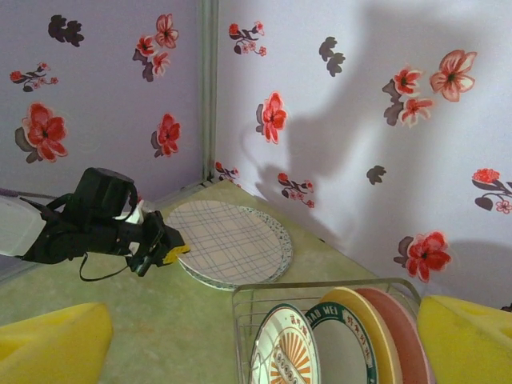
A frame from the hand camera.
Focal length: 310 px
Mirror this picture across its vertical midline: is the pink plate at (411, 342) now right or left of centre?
Left
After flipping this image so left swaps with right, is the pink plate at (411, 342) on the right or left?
Left
